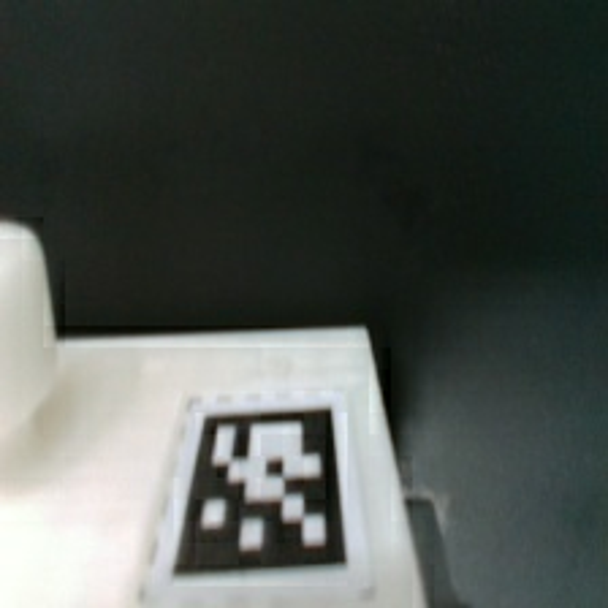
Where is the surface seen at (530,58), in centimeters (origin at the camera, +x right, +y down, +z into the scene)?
(3.9, -2.4, 7.6)

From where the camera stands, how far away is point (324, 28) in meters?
0.075

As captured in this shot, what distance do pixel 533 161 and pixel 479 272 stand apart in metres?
0.015

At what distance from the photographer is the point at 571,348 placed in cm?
8.7

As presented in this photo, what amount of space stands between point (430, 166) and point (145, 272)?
0.056 metres

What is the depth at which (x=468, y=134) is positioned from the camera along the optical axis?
79 millimetres

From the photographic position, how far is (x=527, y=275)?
8.4 cm

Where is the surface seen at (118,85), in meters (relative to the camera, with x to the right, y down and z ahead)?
(-0.034, -0.022, 0.077)

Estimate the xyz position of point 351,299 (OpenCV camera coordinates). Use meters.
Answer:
(0.009, 0.000, 0.085)

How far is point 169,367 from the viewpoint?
0.077m

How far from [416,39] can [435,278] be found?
2.6 cm

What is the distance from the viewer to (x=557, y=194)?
3.18 inches

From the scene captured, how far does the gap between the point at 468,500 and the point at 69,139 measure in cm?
9.0

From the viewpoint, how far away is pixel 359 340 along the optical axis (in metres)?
0.082

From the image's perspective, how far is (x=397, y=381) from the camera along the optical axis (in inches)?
3.48

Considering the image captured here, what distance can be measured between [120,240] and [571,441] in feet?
0.311

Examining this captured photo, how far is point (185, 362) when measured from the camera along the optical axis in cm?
7.8

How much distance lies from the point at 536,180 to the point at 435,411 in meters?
0.032
